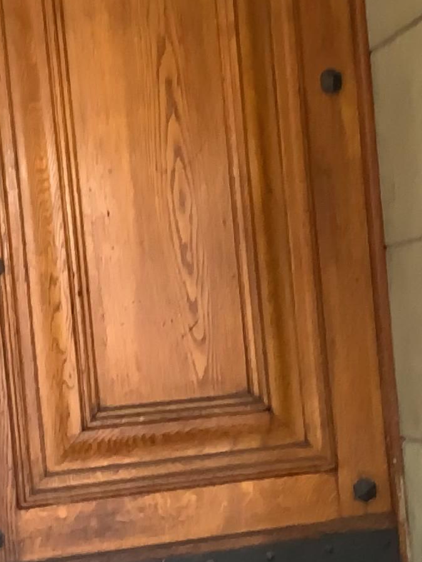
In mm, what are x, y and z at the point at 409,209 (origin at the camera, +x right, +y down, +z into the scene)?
(498, -178, 2570)

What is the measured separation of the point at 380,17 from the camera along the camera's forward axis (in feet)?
8.66

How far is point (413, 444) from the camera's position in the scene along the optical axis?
103 inches

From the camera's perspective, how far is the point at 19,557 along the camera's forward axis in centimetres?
241

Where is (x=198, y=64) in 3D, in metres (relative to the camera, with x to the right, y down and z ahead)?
(-0.04, -0.56, 2.62)

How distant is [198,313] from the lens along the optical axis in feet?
8.46

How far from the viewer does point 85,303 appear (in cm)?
251

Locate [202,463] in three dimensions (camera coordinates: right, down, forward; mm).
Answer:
(-21, 470, 2554)

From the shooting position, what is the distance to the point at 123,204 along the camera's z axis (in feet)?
8.36

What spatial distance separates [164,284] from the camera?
2.56 m

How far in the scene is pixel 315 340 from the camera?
266 centimetres

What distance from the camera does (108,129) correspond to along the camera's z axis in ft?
8.37
